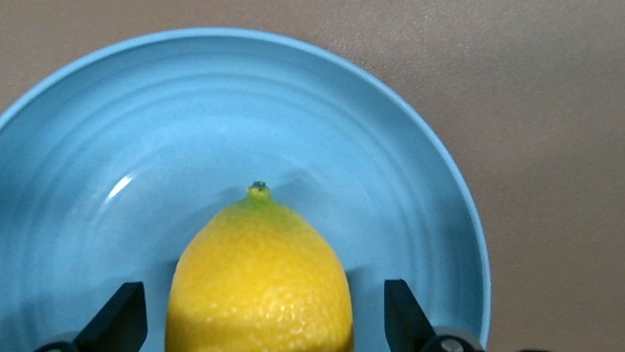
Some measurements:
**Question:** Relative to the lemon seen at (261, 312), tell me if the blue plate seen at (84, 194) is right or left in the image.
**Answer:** left

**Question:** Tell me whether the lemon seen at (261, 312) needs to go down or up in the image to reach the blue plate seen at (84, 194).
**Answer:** up

